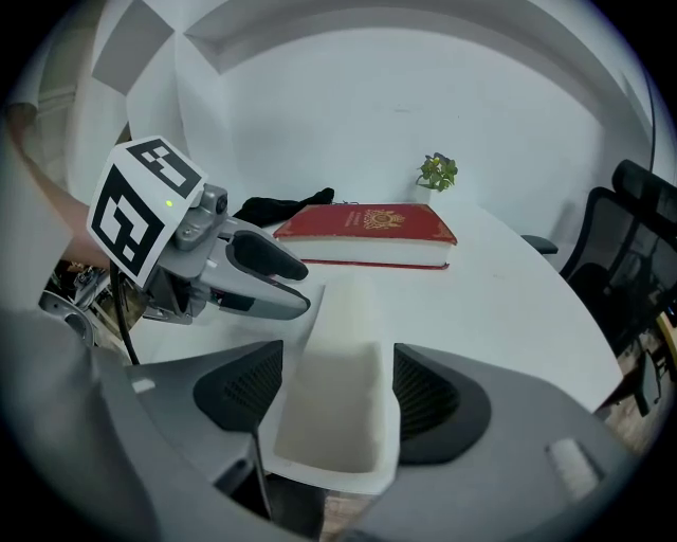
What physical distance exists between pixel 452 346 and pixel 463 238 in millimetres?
247

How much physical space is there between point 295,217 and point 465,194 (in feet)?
1.78

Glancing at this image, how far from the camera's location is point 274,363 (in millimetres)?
77

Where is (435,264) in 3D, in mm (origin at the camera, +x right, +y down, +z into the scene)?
(147, -6, 214)

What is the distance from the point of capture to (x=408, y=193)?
18.27 inches

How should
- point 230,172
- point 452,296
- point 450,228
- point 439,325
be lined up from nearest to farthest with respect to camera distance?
point 439,325 < point 452,296 < point 450,228 < point 230,172

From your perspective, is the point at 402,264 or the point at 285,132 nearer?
the point at 402,264

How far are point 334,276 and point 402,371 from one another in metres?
0.17

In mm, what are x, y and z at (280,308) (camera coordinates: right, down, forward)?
(-47, 35, 130)

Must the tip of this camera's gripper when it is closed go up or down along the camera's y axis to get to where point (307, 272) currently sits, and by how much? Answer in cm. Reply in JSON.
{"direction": "up", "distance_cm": 4.7}

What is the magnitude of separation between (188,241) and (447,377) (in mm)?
157

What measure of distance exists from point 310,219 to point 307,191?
301 mm

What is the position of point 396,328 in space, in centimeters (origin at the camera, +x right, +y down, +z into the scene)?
(6.2, 6.3, 15.4)

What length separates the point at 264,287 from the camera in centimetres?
12.3

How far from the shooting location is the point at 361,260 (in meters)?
0.24

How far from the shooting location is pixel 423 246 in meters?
0.20

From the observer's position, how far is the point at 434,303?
17.1 cm

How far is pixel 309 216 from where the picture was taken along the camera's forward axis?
298mm

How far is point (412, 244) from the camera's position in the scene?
20.3 centimetres

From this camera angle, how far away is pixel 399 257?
0.728 feet

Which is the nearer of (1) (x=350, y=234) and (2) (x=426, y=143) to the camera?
(1) (x=350, y=234)

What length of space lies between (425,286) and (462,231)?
0.721 ft

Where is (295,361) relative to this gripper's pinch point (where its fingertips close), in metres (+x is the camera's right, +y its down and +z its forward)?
(-0.031, 0.035, 0.029)

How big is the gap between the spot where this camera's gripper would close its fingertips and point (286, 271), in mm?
115

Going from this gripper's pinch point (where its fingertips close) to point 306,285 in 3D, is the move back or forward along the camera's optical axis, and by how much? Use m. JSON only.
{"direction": "forward", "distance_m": 0.112}

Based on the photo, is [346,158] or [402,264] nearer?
[402,264]

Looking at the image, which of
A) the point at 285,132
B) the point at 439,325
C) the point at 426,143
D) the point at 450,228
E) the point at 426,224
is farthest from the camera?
the point at 285,132
